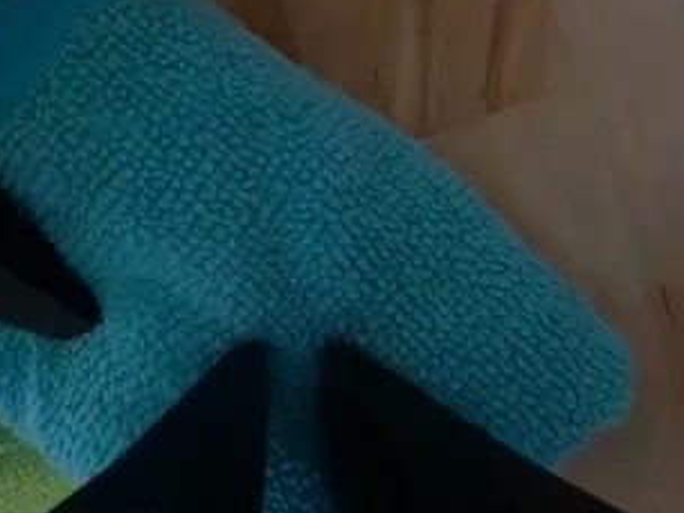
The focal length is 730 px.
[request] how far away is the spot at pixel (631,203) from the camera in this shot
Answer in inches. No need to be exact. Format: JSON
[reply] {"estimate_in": 5}
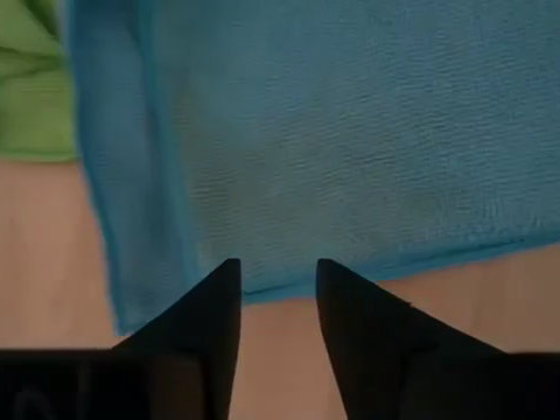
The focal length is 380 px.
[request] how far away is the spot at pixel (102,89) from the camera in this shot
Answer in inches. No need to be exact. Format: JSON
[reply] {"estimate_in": 6}
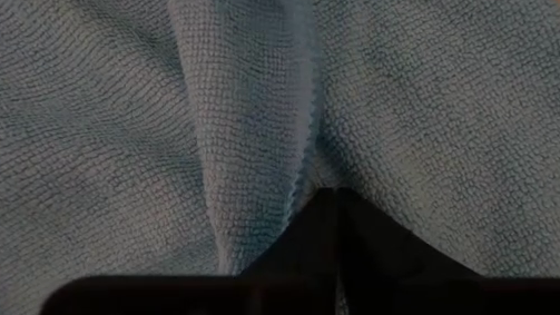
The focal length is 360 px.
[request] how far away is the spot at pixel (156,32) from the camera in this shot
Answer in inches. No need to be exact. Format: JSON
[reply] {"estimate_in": 5}
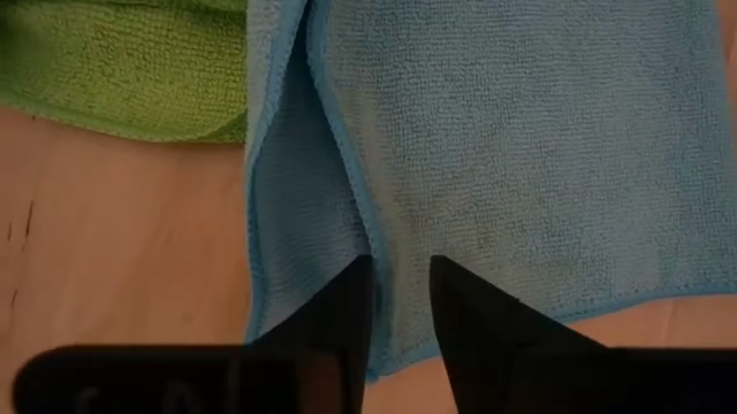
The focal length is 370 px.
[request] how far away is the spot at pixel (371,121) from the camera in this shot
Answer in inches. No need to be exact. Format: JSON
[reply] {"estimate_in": 5}
